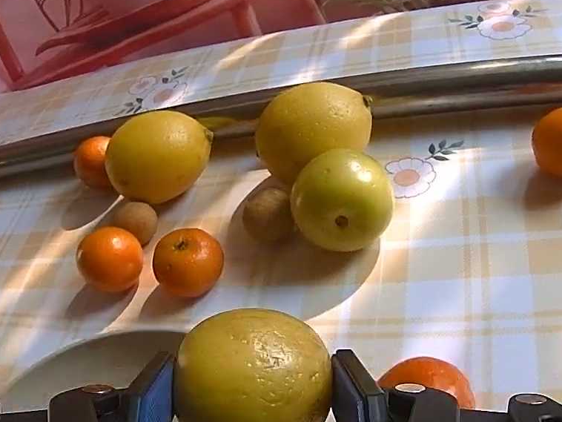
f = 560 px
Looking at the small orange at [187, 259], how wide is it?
Roughly 35 mm.
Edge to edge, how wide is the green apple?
roughly 46 mm
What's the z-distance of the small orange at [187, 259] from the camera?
Roughly 265 mm from the viewpoint.
